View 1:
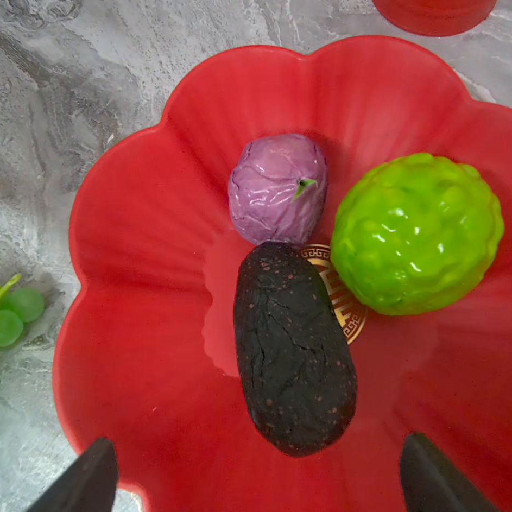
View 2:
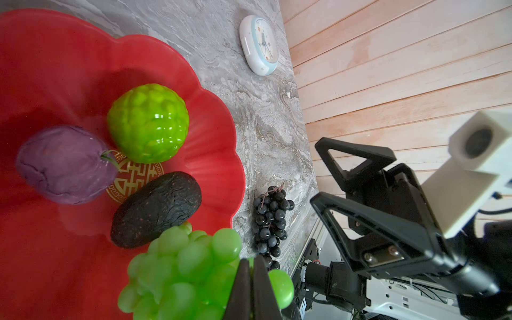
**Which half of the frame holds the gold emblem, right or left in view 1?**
right

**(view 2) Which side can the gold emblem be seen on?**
left

